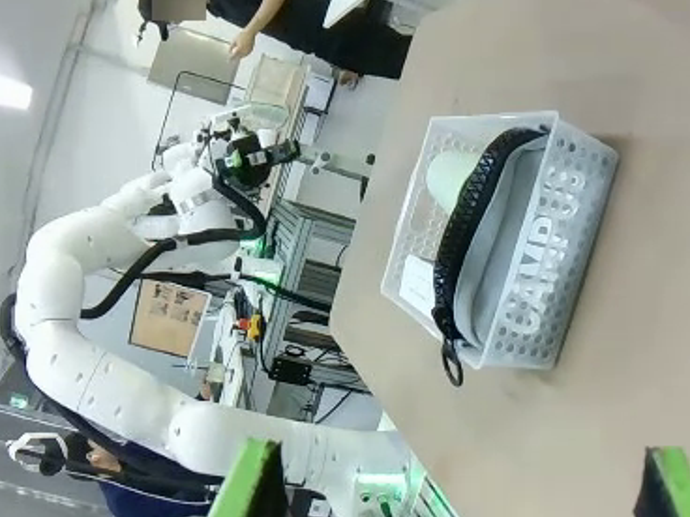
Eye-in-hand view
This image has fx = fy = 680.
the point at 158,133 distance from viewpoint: 599.6 centimetres
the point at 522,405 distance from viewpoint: 58.3 centimetres
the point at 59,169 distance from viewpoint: 569.7 centimetres
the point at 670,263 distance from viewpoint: 43.7 centimetres
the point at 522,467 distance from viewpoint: 55.6 centimetres
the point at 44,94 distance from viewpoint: 521.4 centimetres
